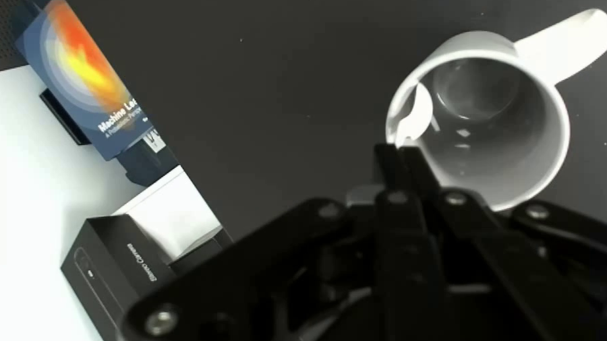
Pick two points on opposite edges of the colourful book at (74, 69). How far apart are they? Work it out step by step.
True span: about 23.8 cm
Edges: (36, 18), (130, 144)
Span in pixels = sqrt((130 - 36)^2 + (144 - 18)^2) = 157 px
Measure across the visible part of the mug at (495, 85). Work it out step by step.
True span: about 6.9 cm
Edges: (429, 55), (568, 119)
Span in pixels = sqrt((568 - 429)^2 + (119 - 55)^2) = 153 px
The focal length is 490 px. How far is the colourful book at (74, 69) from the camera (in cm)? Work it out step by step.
Depth = focal length * true span / span in pixels = 490 * 23.8 / 157 = 74.3 cm
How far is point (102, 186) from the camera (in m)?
0.88
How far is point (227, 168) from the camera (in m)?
0.45
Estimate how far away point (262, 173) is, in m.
0.44
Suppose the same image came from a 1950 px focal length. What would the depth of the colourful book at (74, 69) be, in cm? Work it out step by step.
Depth = focal length * true span / span in pixels = 1950 * 23.8 / 157 = 295.6 cm
